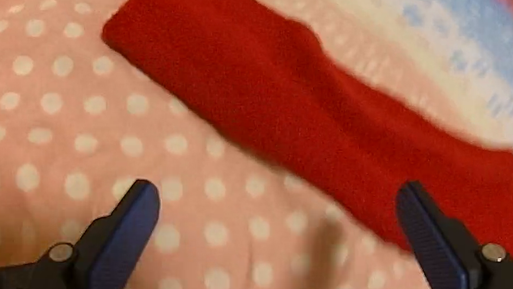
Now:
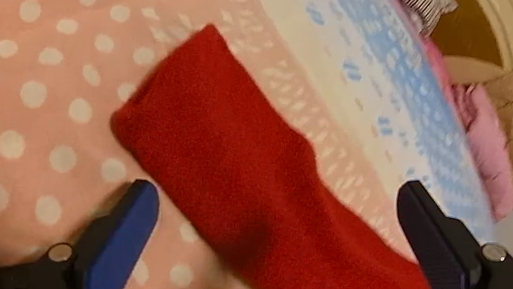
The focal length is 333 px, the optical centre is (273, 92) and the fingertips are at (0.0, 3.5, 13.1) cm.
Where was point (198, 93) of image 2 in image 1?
[176, 0]
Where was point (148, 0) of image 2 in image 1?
out of view
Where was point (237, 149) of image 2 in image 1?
[221, 35]
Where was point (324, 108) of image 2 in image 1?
[330, 3]
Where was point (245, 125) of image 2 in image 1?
[233, 19]
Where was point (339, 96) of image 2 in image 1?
out of view
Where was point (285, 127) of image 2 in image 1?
[278, 17]
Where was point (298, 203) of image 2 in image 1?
[304, 79]
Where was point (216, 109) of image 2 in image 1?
[199, 10]
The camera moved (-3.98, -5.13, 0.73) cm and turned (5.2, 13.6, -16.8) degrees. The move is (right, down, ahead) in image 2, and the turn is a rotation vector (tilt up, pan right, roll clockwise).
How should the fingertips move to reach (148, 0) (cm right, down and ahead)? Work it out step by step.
Same point in image 1: out of view, so can't triangulate
Estimated depth ~ 14.7 cm
Right of the camera ~ -6.0 cm
Down from the camera ~ -4.4 cm
From the fingertips = (right, down, depth) - fingertips = (-6.0, -4.4, 14.7) - (0.0, 3.5, 13.1) = (-6.0, -7.9, 1.6) cm
If I closed now, would that point be between the fingertips? no
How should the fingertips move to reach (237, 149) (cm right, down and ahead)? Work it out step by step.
Same point in image 1: (221, 35)
Lens distortion: small
Without the rotation = (221, 35) rotated by (-5.2, -13.6, 16.8) degrees = (154, 38)
Shift in y = 38 - 149 = -111 px
Pixels from centre = 38 - 92 = -54 px
Depth = (focal length * move down - pixels from centre * move ahead) / shift = (333 * (-5.13) - (-54) * 0.73) / (-111) = (-1708.29 - (-39.42)) / (-111) = -1668.87 / (-111) = 15.0 cm
Right of the camera = (x - centre x) * depth / focal length = (237 - 273) * 15.0 / 333 = -1.6 cm
Down from the camera = (y - centre y) * depth / focal length = (149 - 92) * 15.0 / 333 = 2.6 cm
From the fingertips = (right, down, depth) - fingertips = (-1.6, 2.6, 15.0) - (0.0, 3.5, 13.1) = (-1.6, -0.9, 1.9) cm
If I closed now, would that point be between the fingertips? no
